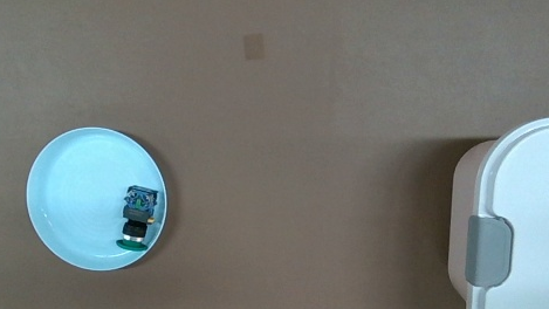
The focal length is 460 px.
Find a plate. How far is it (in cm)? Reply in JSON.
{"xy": [83, 172], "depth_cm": 59.1}
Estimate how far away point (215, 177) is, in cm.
57.7
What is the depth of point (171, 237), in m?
0.595
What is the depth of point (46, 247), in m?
0.615
